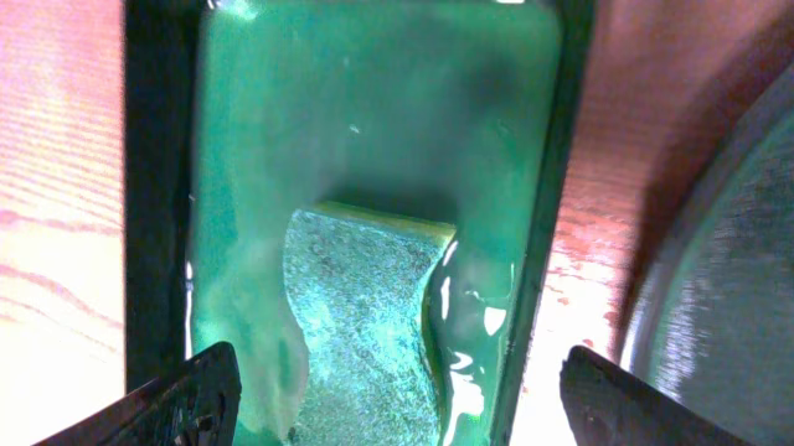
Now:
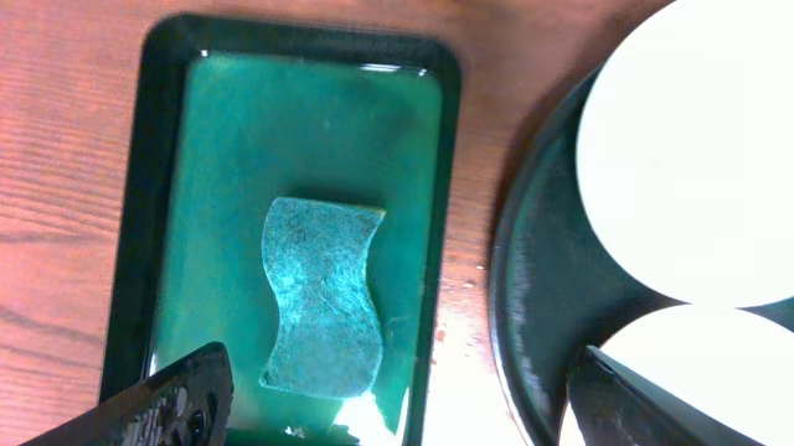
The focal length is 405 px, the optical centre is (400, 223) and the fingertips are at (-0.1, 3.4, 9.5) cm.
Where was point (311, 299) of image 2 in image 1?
[341, 355]
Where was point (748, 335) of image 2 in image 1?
out of view
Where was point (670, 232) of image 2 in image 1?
out of view
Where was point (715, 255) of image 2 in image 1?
out of view
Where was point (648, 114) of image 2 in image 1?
out of view
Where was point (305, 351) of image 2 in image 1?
[335, 419]
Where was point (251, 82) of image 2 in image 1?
[276, 34]
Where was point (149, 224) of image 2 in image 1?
[168, 234]
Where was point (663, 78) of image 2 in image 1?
out of view
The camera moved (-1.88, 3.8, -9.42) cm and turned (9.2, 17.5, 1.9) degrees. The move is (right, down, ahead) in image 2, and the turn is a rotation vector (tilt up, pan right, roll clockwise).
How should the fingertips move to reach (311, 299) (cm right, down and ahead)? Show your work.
Match in image 1: (341, 355)
Lens distortion: small
Corrected for the turn = (341, 355) rotated by (-9.2, -17.5, -1.9) degrees = (201, 455)
Disparity in y = 455 - 299 = 156 px
Pixels from centre = 455 - 223 = 232 px
Depth = (focal length * move down - pixels from centre * move ahead) / disparity = (405 * 3.8 - 232 * (-9.42)) / 156 = (1539 - (-2185.44)) / 156 = 3724.44 / 156 = 23.9 cm
Right of the camera = (x - centre x) * depth / focal length = (311 - 400) * 23.9 / 405 = -5.3 cm
Down from the camera = (y - centre y) * depth / focal length = (299 - 223) * 23.9 / 405 = 4.5 cm
Offset = (right, down, depth) - fingertips = (-5.3, 4.5, 23.9) - (-0.1, 3.4, 9.5) = (-5.2, 1.1, 14.4) cm
Between the fingers? no
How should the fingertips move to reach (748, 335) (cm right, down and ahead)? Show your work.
Match in image 1: out of view, so can't triangulate
Depth ≈ 24.8 cm
Right of the camera ≈ 21.7 cm
Down from the camera ≈ 6.9 cm
Offset = (right, down, depth) - fingertips = (21.7, 6.9, 24.8) - (-0.1, 3.4, 9.5) = (21.8, 3.5, 15.3) cm
Between the fingers? no
